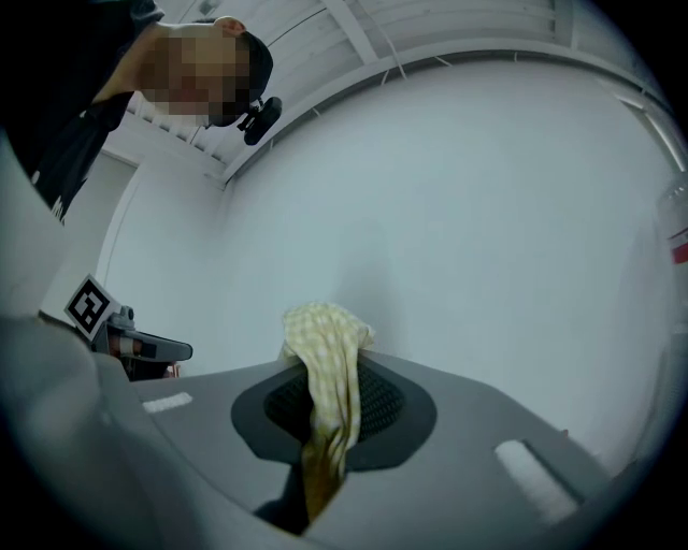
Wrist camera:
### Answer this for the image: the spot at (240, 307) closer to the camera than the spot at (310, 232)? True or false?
false

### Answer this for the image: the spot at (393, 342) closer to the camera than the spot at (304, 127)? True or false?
true

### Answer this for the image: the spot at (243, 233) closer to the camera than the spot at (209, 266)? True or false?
true

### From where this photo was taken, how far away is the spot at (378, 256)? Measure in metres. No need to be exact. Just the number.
0.57

